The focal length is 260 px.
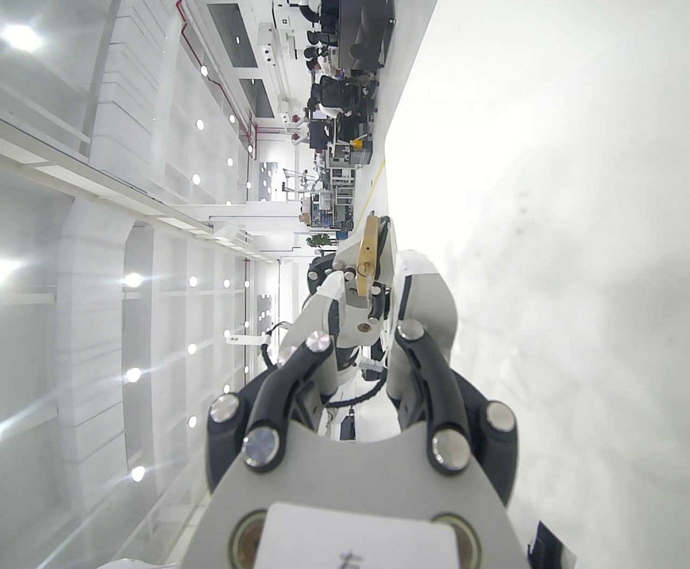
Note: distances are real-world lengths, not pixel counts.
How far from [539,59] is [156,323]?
14.156 feet

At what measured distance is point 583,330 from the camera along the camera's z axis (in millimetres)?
159

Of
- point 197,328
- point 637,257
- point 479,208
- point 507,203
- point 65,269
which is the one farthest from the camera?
point 197,328

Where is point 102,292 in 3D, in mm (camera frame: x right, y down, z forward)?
(-2629, 273, 2613)

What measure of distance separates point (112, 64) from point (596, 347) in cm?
429.6

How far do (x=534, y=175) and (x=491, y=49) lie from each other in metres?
0.14

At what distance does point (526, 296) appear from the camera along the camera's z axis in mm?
207

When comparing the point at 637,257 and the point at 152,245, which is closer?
the point at 637,257

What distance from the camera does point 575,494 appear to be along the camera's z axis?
0.16 meters

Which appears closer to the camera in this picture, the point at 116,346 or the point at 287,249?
the point at 116,346

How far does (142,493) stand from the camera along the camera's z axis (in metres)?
2.88

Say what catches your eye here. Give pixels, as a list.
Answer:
- small dark key (370, 288)
- lock (366, 254)

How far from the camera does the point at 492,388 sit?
10.05 inches

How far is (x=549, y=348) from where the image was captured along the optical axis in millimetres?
186

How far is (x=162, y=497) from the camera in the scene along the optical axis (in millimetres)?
3154

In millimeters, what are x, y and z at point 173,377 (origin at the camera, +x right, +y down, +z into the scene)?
(-2554, 1611, 3633)

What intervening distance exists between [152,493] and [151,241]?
331.9 centimetres

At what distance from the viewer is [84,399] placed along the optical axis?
7.691 feet
